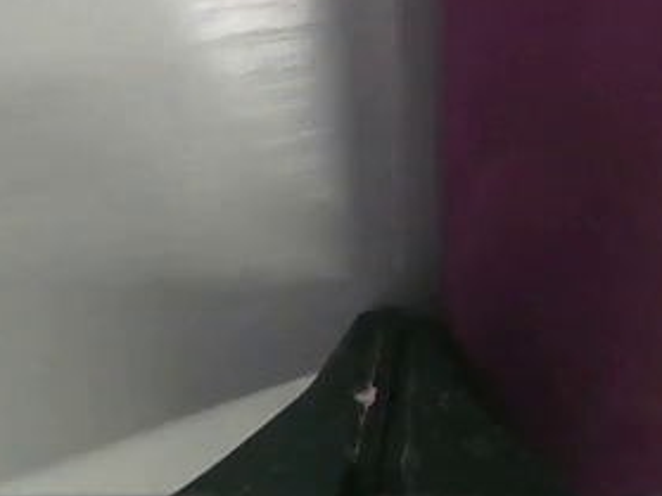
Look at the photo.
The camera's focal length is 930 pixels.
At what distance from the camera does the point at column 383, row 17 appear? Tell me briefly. Approximately 12.0 cm.
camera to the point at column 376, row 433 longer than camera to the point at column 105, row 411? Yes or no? No
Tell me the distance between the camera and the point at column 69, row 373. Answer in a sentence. Its depth is about 13.1 cm.
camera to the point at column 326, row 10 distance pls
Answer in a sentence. The point at column 326, row 10 sits about 11.6 cm away.
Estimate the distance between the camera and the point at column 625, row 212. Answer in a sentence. The depth is 13.3 cm.
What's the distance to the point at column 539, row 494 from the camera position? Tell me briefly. 8.0 cm from the camera.
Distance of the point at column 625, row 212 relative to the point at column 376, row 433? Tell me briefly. Estimated: 5.9 cm.
